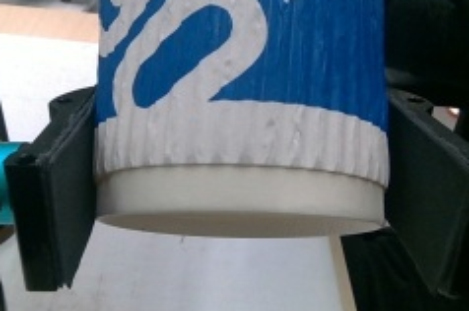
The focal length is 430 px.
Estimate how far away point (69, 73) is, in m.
0.481
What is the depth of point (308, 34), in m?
0.077
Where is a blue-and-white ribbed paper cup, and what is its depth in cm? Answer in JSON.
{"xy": [241, 146], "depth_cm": 7.3}
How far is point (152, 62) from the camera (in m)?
0.079
